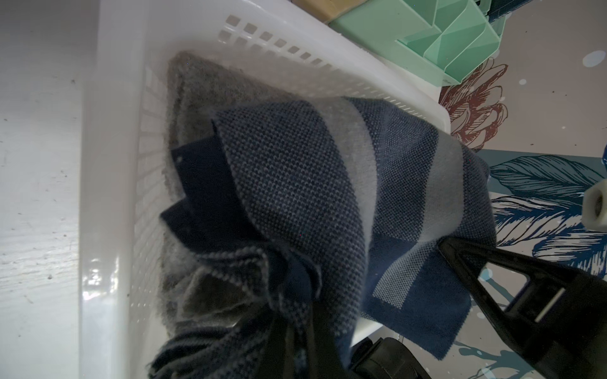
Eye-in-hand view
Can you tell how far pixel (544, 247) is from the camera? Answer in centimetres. 39.8
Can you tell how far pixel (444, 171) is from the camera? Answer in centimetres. 17.2
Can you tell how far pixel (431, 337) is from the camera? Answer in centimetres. 18.5
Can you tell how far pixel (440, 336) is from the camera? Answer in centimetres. 18.3
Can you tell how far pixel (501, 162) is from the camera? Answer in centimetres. 44.6
